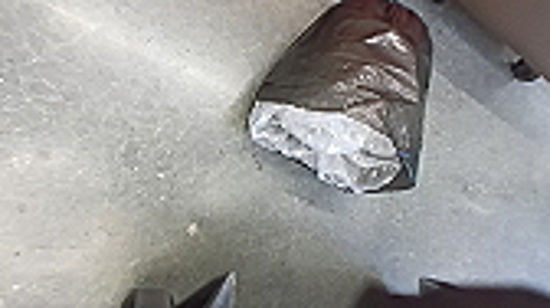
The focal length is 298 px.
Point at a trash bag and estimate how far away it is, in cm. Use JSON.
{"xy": [352, 83], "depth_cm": 43.9}
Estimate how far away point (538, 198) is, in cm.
109.2
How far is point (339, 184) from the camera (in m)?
0.553
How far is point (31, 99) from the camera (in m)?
0.455
